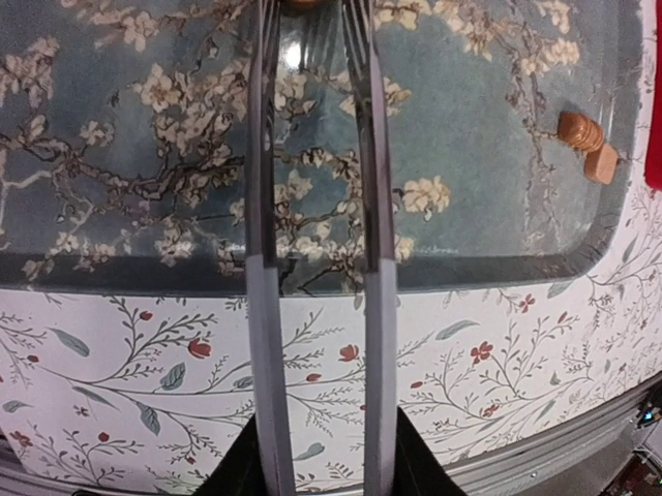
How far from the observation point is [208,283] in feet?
0.459

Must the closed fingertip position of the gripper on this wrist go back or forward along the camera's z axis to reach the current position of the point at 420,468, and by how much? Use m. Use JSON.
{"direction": "back", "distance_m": 0.033}

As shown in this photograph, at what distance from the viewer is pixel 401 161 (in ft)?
0.498

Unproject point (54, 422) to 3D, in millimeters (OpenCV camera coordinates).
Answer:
(-180, 118, 163)

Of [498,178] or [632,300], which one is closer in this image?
[498,178]

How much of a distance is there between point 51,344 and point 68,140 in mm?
113

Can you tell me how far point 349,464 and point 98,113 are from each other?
0.269 metres

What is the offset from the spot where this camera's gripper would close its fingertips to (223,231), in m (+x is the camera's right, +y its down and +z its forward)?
(-0.044, -0.056, 0.052)

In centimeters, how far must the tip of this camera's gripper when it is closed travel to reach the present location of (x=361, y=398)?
12.1

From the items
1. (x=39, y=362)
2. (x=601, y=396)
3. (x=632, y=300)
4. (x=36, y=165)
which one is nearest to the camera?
(x=36, y=165)

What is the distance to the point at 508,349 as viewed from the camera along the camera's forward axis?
22.5 centimetres

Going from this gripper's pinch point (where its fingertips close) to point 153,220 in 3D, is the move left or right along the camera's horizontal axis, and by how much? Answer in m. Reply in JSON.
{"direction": "left", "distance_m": 0.074}

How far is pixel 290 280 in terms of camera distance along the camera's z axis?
0.488 ft

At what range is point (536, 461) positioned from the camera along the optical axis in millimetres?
325

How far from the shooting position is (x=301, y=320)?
0.175 m

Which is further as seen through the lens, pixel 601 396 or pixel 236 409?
pixel 601 396

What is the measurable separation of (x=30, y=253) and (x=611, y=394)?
0.584 metres

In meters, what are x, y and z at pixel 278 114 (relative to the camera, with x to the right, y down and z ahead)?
(-0.019, -0.051, 0.133)

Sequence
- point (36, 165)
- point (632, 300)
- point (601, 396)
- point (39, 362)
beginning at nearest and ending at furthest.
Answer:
point (36, 165) < point (39, 362) < point (632, 300) < point (601, 396)

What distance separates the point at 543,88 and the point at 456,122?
0.210 ft

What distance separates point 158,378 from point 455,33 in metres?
0.230

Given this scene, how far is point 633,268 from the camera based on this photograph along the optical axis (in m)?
0.243

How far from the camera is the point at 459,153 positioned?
157 millimetres

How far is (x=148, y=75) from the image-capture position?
115 millimetres

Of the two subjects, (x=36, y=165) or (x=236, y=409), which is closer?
(x=36, y=165)

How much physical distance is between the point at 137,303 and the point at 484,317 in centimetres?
20.0

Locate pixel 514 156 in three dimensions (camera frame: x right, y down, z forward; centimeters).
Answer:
(9.9, -4.6, 16.5)
